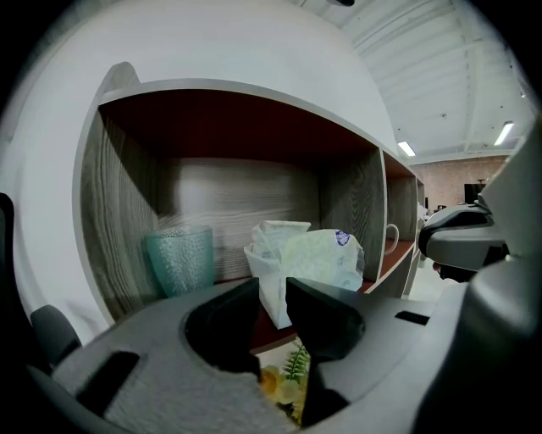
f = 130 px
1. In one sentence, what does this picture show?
It shows a wide-angle view from a gripper facing a grey wood-grain shelf that holds a teal cup and a crumpled pale wrapper.
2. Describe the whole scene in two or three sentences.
A gripper with dark fingertips reaches toward an open shelf unit with grey wood-grain panels, set against a white wall. A textured teal cup stands on the left of the shelf, next to a crumpled whitish packet or wrapper with a purple mark, and a white handle shows in a compartment to the right. Beyond the shelf is a bright room with ceiling lights.
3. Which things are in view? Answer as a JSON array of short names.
["gripper", "shelf unit", "teal cup", "crumpled pale wrapper", "white handle", "item with a yellow flower and green leaf print", "white wall", "ceiling lights"]
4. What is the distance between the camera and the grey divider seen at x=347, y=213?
20.4 centimeters.
